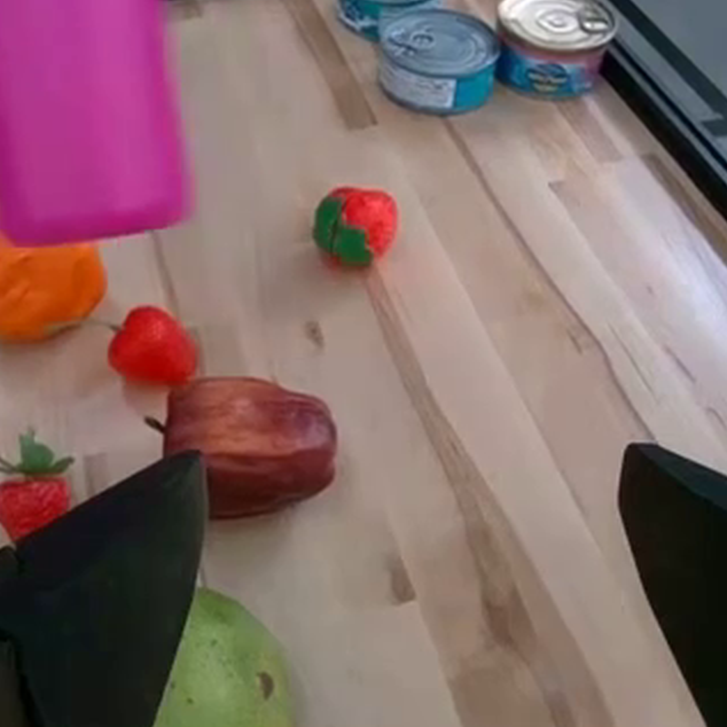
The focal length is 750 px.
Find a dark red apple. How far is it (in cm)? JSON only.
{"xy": [253, 441], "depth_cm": 30.6}
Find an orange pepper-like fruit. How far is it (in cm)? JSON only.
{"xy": [24, 278], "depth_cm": 35.9}
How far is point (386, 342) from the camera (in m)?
0.41
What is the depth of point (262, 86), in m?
0.54
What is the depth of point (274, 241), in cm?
45.1
